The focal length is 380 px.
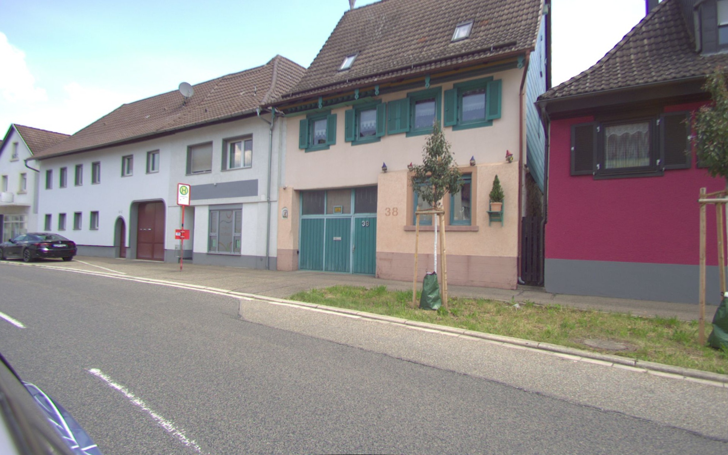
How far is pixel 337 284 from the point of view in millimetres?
9931

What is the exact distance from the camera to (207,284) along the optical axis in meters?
10.1

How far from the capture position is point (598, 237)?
341 inches

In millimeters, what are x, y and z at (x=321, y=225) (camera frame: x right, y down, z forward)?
(-1324, -38, 13614)

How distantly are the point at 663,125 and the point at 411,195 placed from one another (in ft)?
19.7

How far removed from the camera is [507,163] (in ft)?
32.1

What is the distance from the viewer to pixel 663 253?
800 cm

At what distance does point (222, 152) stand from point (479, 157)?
1074cm

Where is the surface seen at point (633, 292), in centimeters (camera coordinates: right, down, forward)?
(599, 141, 826)

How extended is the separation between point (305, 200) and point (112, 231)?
1308cm

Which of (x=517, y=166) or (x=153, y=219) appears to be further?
(x=153, y=219)

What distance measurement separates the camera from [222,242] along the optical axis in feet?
52.2

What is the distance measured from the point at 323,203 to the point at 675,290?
9.94m

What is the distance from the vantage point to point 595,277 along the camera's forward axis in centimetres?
866

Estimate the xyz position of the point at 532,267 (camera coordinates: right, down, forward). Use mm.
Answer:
(4426, 1024, 9619)

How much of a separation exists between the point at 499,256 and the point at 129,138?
59.3 feet

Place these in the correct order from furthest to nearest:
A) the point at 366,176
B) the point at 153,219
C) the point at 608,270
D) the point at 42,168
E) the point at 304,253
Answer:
the point at 42,168 > the point at 153,219 > the point at 304,253 > the point at 366,176 > the point at 608,270

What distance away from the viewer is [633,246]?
8294 mm

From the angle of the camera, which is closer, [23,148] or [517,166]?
[517,166]

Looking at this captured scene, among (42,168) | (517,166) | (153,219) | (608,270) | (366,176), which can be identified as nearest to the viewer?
(608,270)

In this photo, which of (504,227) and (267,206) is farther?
(267,206)

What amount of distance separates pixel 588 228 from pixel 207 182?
14.3 meters

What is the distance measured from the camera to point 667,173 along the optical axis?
802 centimetres
